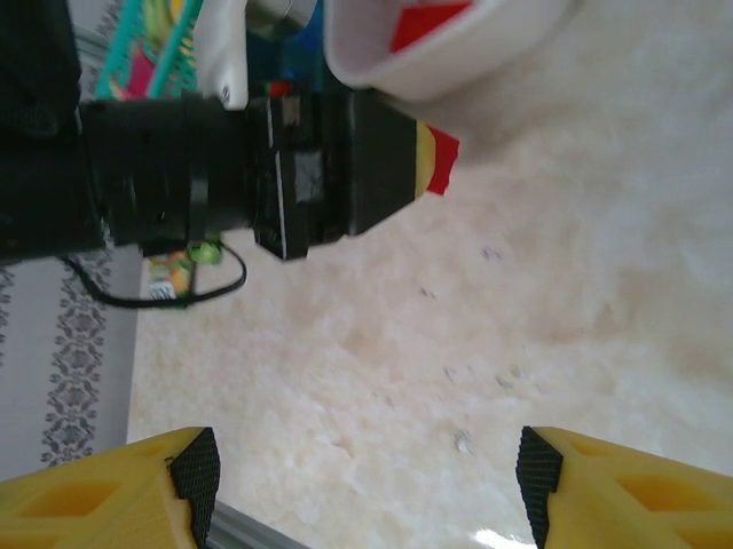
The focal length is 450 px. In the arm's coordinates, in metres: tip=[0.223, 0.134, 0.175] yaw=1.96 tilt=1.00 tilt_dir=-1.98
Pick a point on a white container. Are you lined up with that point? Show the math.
White container: pixel (493, 31)
Spot straight below the gripper: (637, 403)
Gap right in the image ~ -0.036 m
Gap up in the image ~ 0.194 m
Image right, in the arm's axes = (cos(yaw), sin(yaw)) = (cos(1.96), sin(1.96)) = (-0.379, 0.925)
Image up, in the arm's axes = (-sin(yaw), cos(yaw)) = (-0.925, -0.379)
Move = gap right * image right + gap up * image up = -0.036 * (-0.379, 0.925) + 0.194 * (-0.925, -0.379) = (-0.166, -0.107) m
New position = tip + move = (0.223, 0.134) + (-0.166, -0.107) = (0.057, 0.027) m
Length of the move = sqrt((-0.166)**2 + (-0.107)**2) = 0.197 m
Lined up (within 0.02 m)? 0.197 >= 0.02, so no
